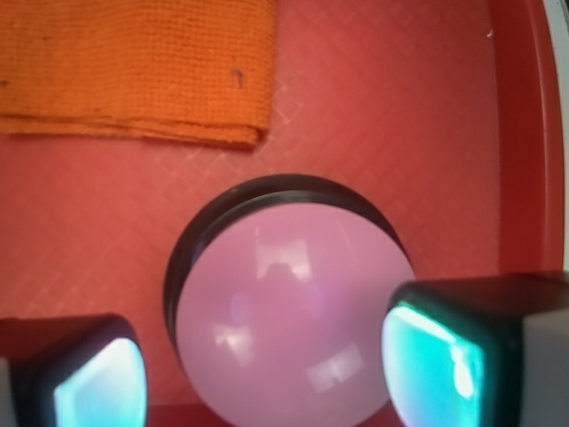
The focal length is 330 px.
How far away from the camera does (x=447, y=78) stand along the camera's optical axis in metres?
0.13

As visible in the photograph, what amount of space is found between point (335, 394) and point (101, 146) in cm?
11.2

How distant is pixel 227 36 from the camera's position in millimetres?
102

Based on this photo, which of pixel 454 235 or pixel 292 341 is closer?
pixel 292 341

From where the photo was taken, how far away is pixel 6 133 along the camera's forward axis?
107mm

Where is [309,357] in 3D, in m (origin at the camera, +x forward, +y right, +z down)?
(0.091, 0.007, 0.040)

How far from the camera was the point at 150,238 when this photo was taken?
116mm

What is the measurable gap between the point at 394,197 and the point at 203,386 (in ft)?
0.30

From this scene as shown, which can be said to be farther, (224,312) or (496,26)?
(496,26)

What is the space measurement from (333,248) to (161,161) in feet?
0.22

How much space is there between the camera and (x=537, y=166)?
0.12 metres

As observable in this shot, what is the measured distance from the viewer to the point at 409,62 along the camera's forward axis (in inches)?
4.87

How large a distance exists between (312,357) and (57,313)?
0.314ft

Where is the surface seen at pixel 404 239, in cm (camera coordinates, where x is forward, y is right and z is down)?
(12.8, 4.6, 1.0)

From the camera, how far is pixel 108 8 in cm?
9.6

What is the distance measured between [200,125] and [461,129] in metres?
0.10

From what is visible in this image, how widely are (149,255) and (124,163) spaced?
3.4cm

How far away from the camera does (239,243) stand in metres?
0.09

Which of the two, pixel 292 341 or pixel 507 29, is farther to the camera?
pixel 507 29

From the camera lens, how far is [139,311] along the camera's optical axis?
0.386 ft

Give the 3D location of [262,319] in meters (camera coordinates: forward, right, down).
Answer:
(0.089, -0.006, 0.029)
